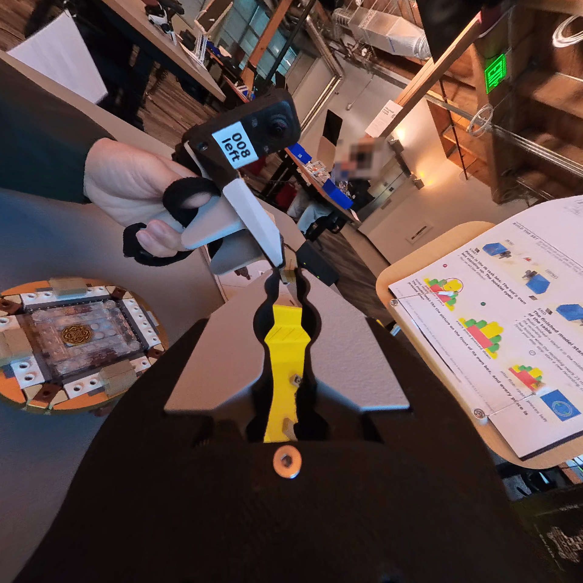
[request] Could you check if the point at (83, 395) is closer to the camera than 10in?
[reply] Yes
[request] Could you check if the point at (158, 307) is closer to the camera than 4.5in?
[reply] No
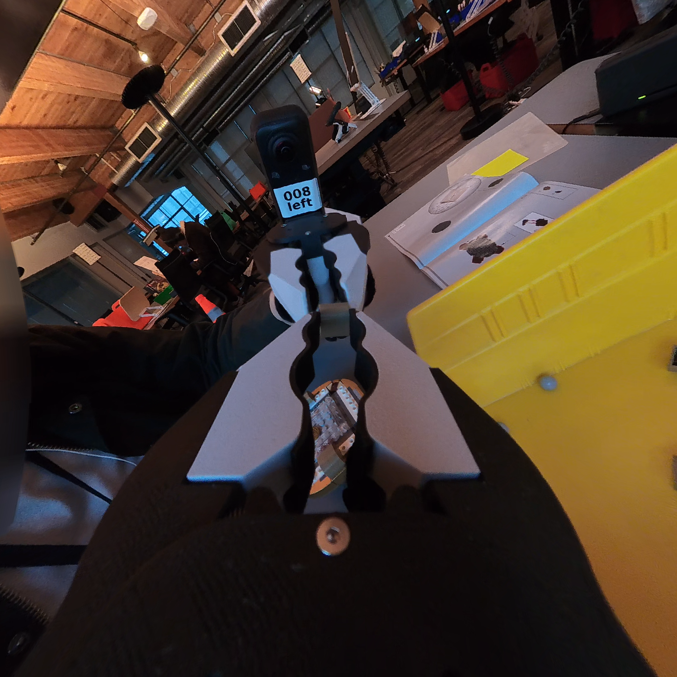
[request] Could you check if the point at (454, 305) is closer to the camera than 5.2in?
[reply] No
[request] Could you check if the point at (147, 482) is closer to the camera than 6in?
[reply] Yes
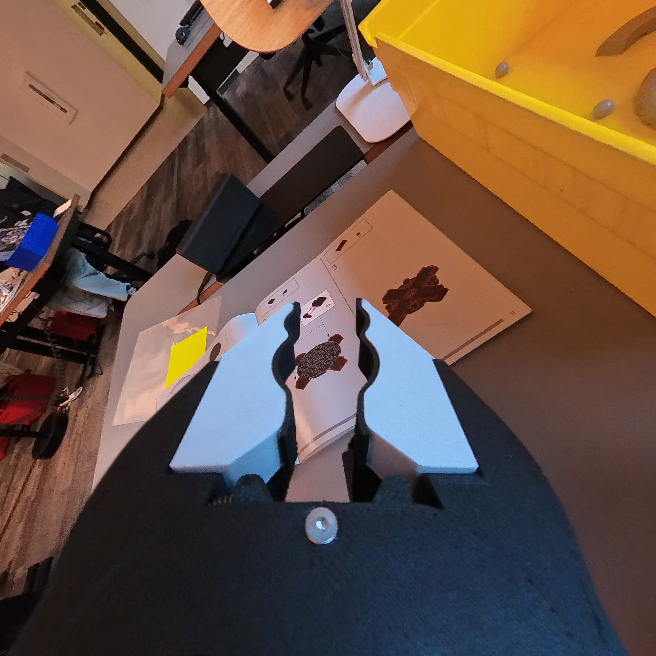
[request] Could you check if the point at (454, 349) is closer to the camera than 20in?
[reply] Yes
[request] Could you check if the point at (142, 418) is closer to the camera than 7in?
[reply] No
